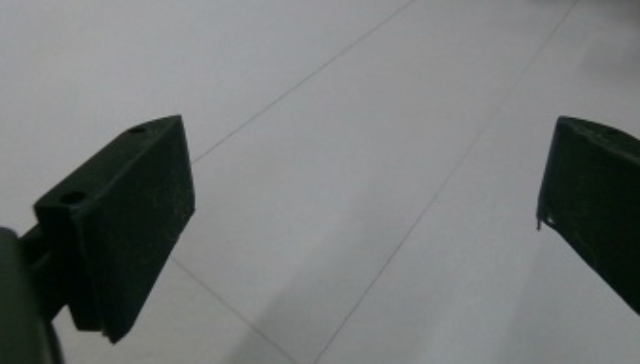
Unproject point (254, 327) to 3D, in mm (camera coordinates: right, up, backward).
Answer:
(-21, -48, -138)

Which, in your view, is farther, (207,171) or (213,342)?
(207,171)

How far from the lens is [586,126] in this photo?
85 mm

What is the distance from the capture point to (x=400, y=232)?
165mm

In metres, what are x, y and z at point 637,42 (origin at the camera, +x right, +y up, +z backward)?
(0.225, 0.099, -0.276)

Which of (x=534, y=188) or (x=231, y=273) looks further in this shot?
(x=534, y=188)

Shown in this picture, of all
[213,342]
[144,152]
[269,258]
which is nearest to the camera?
[144,152]

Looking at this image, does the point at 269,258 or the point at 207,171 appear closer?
the point at 269,258

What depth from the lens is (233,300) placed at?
0.143 metres

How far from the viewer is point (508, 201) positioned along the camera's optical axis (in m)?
0.180

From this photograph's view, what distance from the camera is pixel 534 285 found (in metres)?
0.155

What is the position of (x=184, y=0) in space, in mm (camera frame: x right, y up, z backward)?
(-85, 114, -261)

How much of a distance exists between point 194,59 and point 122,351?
5.96 inches

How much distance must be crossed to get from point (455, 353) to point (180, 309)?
0.093 metres

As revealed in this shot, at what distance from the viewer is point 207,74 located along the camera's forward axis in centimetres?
21.8

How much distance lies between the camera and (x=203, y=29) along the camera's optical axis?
0.796 feet

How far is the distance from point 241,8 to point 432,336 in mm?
222

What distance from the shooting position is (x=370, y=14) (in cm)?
27.0

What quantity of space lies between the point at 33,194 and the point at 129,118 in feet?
0.166

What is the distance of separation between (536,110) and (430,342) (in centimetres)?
15.0

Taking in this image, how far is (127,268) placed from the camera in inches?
2.90

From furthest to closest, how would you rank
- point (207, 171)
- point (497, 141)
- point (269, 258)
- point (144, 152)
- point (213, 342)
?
point (497, 141) > point (207, 171) > point (269, 258) > point (213, 342) > point (144, 152)

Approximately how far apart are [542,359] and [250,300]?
0.335 ft
